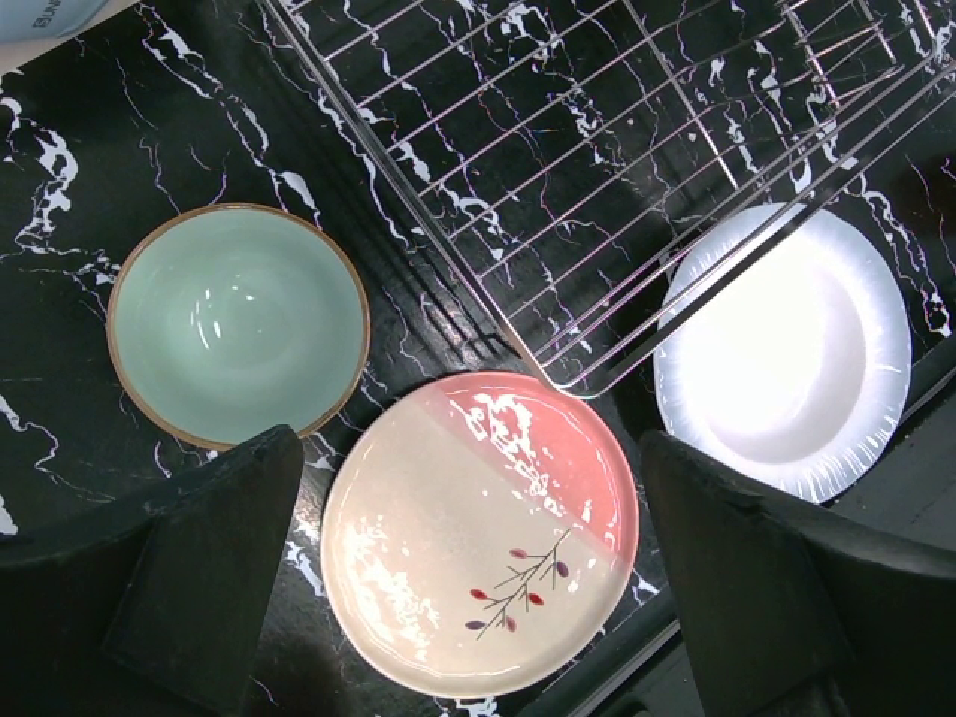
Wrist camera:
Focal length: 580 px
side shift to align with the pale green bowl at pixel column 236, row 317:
5.1 inches left
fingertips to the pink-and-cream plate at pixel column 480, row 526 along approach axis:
3.2 inches
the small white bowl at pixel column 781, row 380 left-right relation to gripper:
right
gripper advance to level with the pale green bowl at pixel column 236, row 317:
5.4 inches
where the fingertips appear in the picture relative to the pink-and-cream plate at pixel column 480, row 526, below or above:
above
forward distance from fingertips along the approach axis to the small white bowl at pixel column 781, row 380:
7.2 inches
